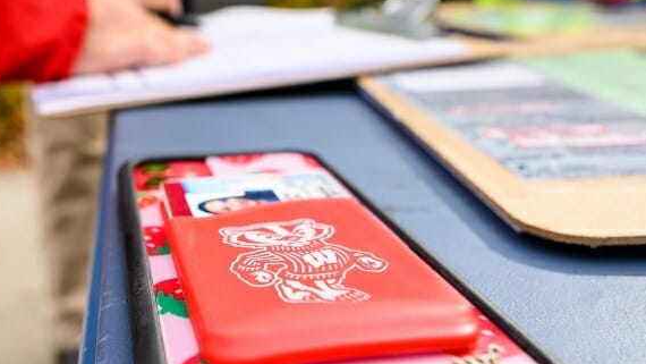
Need to know the nearer one: the paper form @ <253, 59> or the clipboard @ <603, 25>. Answer in a sentence. -> Between the paper form @ <253, 59> and the clipboard @ <603, 25>, the one more in the foreground is the paper form.
From the paper form @ <253, 59>, how far is the clipboard @ <603, 25> in centimetres? Answer in a sentence. -> As the crow flies, the paper form @ <253, 59> to the clipboard @ <603, 25> is 34.6 cm.
How far apart are the spot at pixel <382, 346> and the spot at pixel <156, 104> in real space, point to point in centimetres? Answer in a sentence. -> Going straight from the spot at pixel <382, 346> to the spot at pixel <156, 104> covers 25.0 cm.
Estimate depth: the spot at pixel <212, 320>. [centimetres] Answer in a sentence. -> The picture puts the spot at pixel <212, 320> at a depth of 22.4 cm.
How far is the spot at pixel <156, 104> from where the picture was taken in centimetres? Tell me briefly. -> The depth of the spot at pixel <156, 104> is 44.7 cm.
What depth would a depth sensor at the camera report for the spot at pixel <382, 346> in centimetres? Answer in a sentence. -> Looking through the camera, the spot at pixel <382, 346> is about 21.8 cm away.
dist the spot at pixel <54, 135> to the spot at pixel <212, 320> in centimetres? Answer in a sentence. -> Going straight from the spot at pixel <54, 135> to the spot at pixel <212, 320> covers 75.1 cm.
Taking 50 cm as the threshold, is the spot at pixel <54, 135> beyond it from the camera? -> Yes.
